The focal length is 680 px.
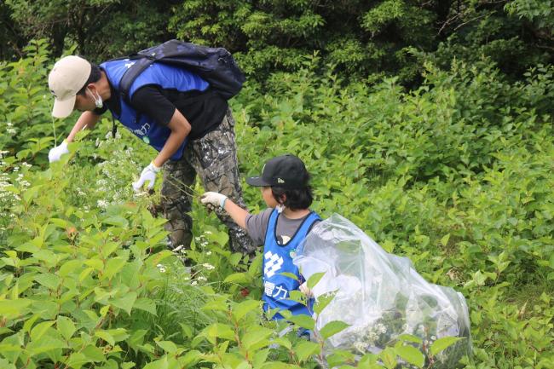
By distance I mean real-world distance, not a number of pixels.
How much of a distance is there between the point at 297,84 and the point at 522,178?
3176 millimetres

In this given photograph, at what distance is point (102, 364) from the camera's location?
2.45 metres

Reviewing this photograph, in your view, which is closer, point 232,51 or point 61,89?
point 61,89

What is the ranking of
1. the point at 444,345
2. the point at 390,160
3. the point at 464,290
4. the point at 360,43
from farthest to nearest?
1. the point at 360,43
2. the point at 390,160
3. the point at 464,290
4. the point at 444,345

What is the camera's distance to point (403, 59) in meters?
8.48

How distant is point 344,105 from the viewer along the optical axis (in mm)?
7613

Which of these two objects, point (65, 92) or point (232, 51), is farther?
point (232, 51)

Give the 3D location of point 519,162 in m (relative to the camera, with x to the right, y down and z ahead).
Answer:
(1.97, -0.18, 5.54)

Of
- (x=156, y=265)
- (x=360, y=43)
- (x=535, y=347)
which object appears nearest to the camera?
(x=156, y=265)

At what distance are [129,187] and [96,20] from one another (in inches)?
229

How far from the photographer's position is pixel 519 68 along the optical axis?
28.7ft

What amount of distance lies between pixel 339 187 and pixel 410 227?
73 cm

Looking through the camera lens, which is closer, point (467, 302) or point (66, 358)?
point (66, 358)

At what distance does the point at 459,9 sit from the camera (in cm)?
916

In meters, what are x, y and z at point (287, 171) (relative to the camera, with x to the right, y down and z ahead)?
(0.05, -0.06, 3.42)

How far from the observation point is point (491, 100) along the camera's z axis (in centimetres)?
754

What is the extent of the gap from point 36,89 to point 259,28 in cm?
286

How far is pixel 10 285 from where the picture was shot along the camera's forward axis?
2.72 m

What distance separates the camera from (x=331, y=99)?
721cm

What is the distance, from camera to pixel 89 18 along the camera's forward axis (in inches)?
364

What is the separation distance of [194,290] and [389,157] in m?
3.60

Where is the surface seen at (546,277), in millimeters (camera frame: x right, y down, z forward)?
(1768, 609, 4469)

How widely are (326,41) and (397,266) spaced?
5.81 m
